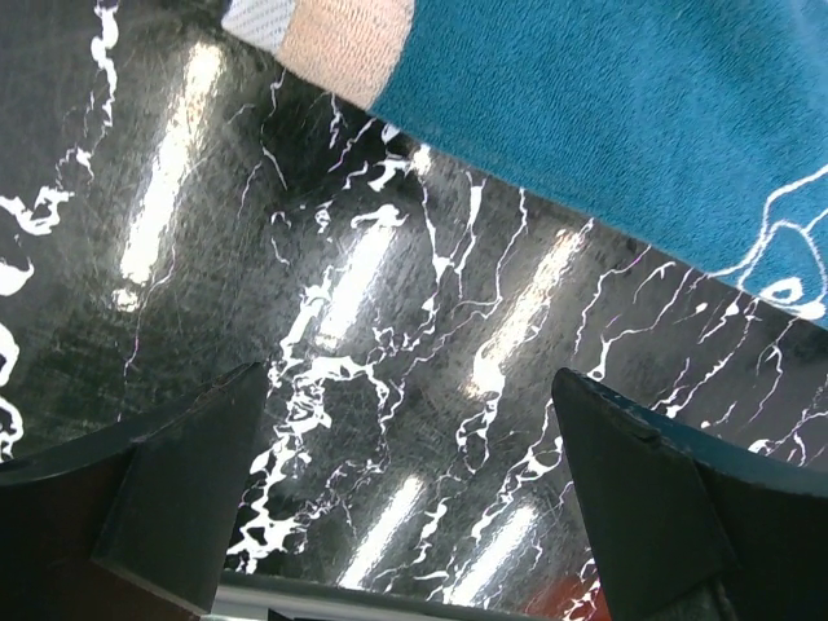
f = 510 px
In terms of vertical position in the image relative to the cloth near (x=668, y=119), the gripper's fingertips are further down.
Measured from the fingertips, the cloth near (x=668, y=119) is 6 inches away.
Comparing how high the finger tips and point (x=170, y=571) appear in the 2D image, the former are higher.
